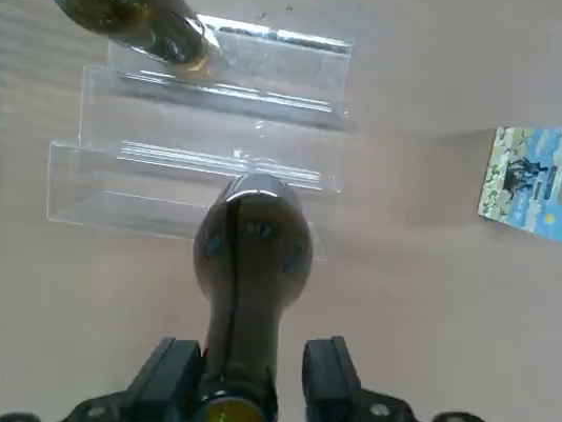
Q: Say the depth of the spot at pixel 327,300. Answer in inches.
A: 23.1
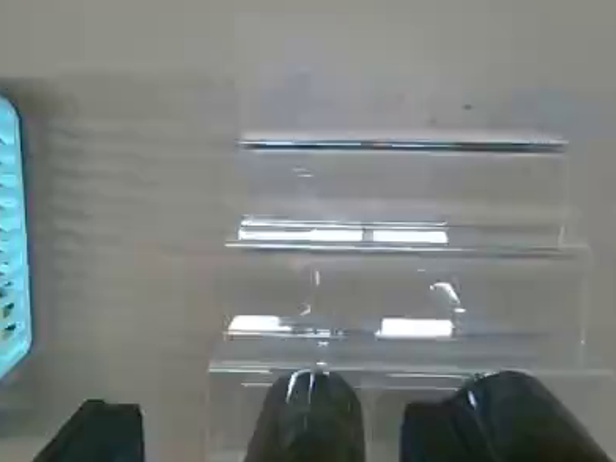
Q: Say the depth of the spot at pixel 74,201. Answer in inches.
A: 22.6
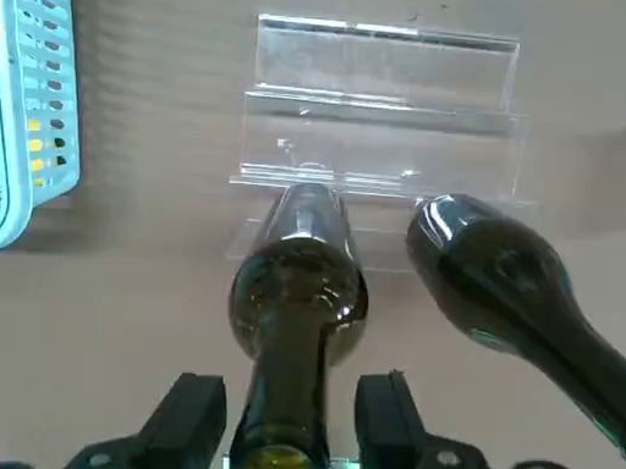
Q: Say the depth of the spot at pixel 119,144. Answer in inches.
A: 22.3
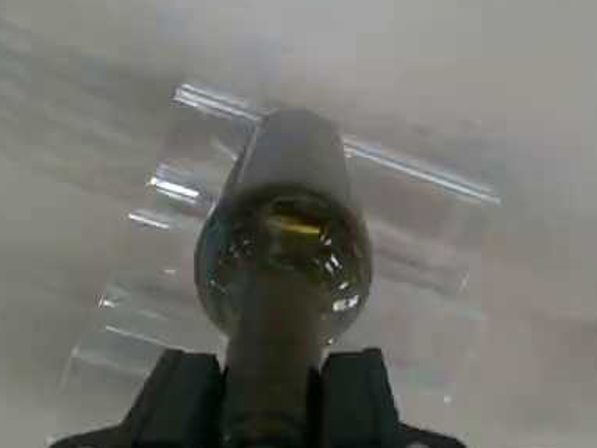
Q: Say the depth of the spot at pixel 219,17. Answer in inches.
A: 18.7
